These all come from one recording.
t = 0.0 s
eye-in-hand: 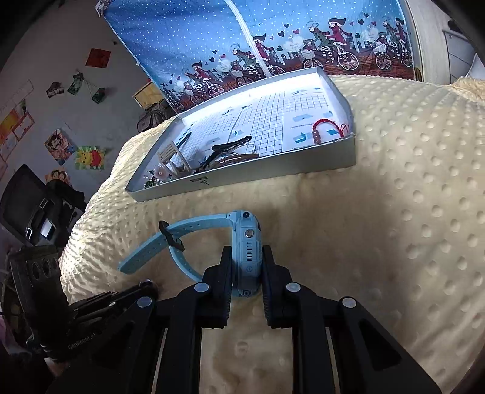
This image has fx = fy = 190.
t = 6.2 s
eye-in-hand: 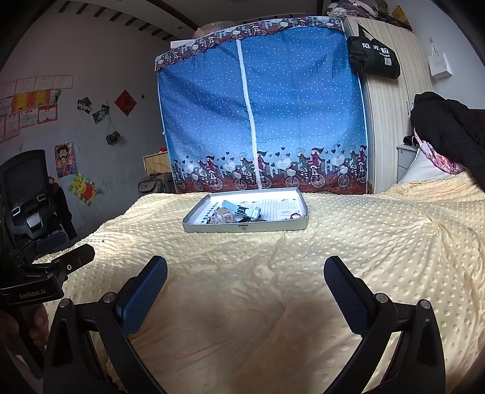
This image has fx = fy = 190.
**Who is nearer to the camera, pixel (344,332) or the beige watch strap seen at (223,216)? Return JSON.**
{"value": "pixel (344,332)"}

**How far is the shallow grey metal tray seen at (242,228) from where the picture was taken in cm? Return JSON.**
{"value_cm": 48.3}

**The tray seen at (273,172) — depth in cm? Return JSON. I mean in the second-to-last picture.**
{"value_cm": 18.1}

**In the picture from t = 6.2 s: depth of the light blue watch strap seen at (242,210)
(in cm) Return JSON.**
{"value_cm": 51.3}

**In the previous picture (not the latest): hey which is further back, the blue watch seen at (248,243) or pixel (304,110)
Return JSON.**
{"value": "pixel (304,110)"}

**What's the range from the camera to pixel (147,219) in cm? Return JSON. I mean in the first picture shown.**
{"value_cm": 24.0}

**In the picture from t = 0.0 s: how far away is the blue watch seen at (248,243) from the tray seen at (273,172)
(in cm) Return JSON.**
{"value_cm": 9.4}

